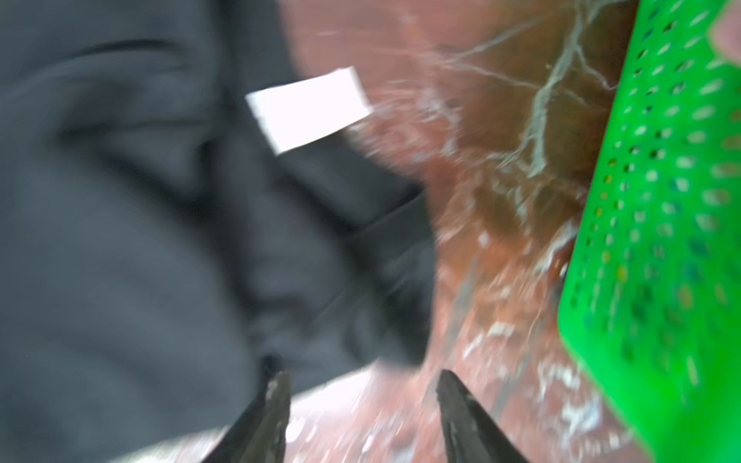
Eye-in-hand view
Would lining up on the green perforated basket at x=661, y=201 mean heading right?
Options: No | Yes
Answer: Yes
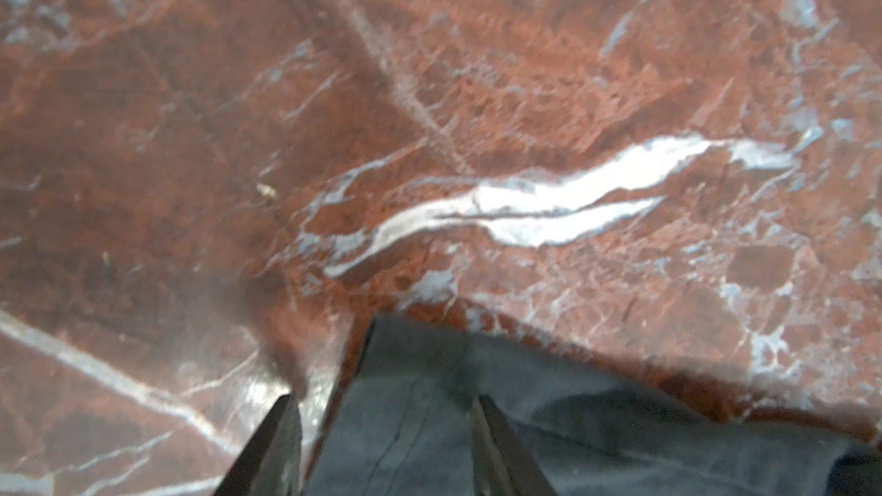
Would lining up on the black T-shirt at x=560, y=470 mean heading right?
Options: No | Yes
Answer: Yes
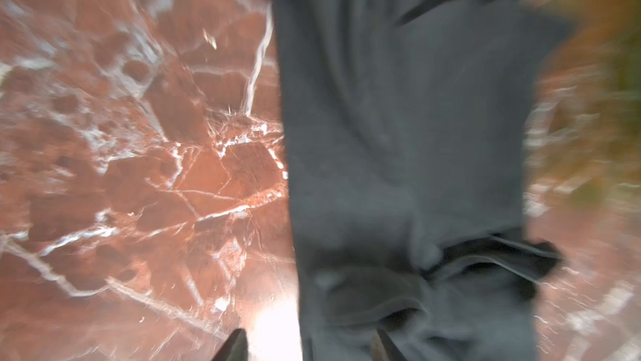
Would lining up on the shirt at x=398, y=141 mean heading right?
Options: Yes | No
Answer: Yes
